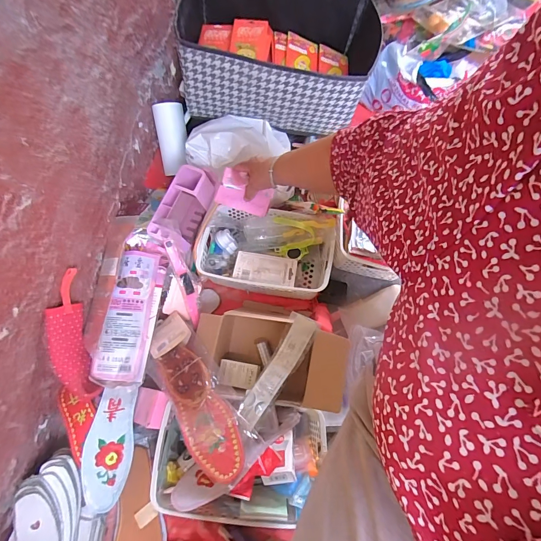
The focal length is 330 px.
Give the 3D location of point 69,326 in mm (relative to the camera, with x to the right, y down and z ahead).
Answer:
(-396, 110, 642)

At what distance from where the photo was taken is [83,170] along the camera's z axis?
63.7cm

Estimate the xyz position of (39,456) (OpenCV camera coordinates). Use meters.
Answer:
(-0.444, 0.358, 0.625)

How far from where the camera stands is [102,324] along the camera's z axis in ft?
2.208

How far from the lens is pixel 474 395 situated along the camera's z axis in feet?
0.591

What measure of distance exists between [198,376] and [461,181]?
0.538m

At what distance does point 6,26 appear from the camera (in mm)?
446

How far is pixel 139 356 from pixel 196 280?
197 millimetres

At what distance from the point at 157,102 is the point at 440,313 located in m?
0.910

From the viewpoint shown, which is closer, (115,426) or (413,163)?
(413,163)

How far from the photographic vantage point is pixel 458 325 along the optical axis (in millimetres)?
196

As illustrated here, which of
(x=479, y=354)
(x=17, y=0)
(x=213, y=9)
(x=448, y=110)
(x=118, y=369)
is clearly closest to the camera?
(x=479, y=354)

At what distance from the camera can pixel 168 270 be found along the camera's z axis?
733mm

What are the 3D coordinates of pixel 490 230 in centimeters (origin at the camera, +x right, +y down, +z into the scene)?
(12.2, -2.3, 18.3)

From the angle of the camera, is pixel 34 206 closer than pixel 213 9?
Yes

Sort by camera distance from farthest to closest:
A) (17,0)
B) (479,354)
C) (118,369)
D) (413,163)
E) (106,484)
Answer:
(118,369), (106,484), (17,0), (413,163), (479,354)

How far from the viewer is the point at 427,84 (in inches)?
35.08

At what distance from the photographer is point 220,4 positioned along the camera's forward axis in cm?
82.8

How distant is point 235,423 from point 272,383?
0.095 metres

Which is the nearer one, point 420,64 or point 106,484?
point 106,484

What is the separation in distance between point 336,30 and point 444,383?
3.229ft

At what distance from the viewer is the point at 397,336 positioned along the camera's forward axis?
23.9 centimetres

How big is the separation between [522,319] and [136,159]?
2.865 ft
